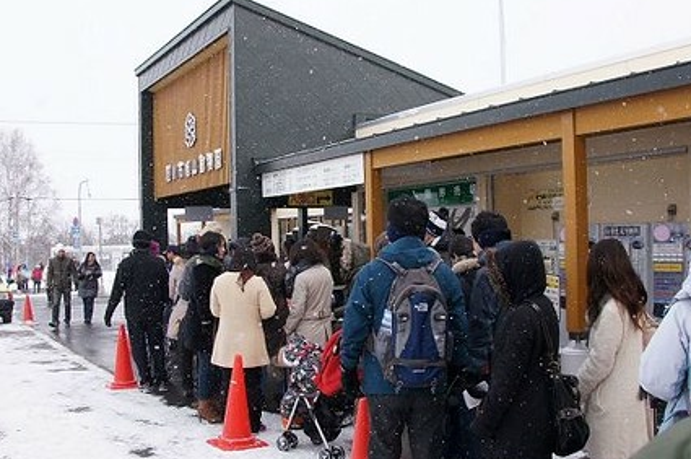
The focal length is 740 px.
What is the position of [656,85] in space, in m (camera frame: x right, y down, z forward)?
(2.75, -1.28, 6.51)

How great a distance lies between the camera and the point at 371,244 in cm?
1124

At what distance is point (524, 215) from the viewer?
11579 mm

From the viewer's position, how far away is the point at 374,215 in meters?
11.3

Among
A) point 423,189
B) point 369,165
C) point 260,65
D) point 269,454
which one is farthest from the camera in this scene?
point 260,65

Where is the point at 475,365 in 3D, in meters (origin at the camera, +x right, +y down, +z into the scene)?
(0.87, 0.91, 4.99)

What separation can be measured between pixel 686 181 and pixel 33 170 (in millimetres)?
65652

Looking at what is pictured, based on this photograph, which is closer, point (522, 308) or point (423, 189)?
point (522, 308)

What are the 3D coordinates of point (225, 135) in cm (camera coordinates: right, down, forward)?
(-267, -208, 1656)

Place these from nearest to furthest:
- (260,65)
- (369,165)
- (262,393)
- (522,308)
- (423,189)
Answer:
(522,308), (262,393), (369,165), (423,189), (260,65)

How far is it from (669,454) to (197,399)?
28.2 ft

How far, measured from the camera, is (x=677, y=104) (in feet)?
21.1

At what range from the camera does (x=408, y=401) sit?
180 inches

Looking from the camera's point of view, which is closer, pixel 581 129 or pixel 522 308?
pixel 522 308

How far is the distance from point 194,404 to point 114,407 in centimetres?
92

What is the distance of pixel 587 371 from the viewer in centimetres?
432

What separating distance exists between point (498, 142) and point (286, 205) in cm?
892

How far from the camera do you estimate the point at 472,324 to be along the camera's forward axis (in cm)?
531

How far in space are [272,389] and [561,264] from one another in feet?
15.2

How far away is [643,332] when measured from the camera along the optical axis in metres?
4.40

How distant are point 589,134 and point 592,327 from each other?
365cm

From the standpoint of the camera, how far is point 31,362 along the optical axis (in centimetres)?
1278

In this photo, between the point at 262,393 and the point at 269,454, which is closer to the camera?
the point at 269,454
